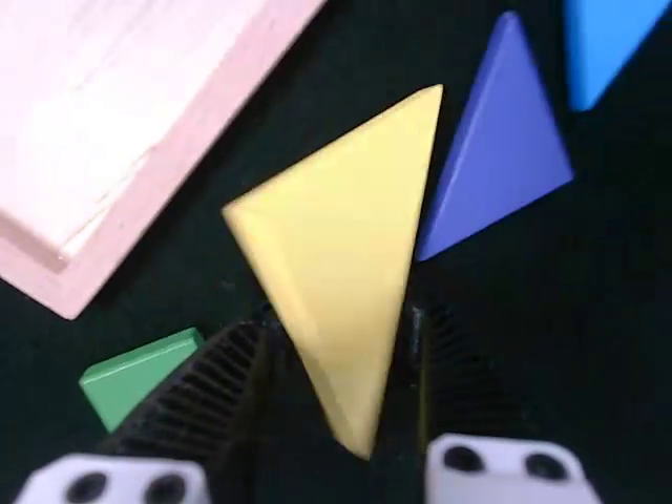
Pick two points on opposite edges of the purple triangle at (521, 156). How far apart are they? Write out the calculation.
True size: about 3.7 cm
Edges: (456, 133), (572, 174)
Size in pixels = sqrt((572 - 456)^2 + (174 - 133)^2) = 123 px
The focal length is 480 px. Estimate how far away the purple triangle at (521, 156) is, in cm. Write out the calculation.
Distance from the camera = focal length * true size / size in pixels = 480 * 3.7 / 123 = 14.4 cm
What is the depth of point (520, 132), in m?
0.132
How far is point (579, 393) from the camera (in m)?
0.167
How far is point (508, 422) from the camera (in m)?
0.085
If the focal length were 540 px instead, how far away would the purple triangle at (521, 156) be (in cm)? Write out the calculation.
Distance from the camera = focal length * true size / size in pixels = 540 * 3.7 / 123 = 16.2 cm
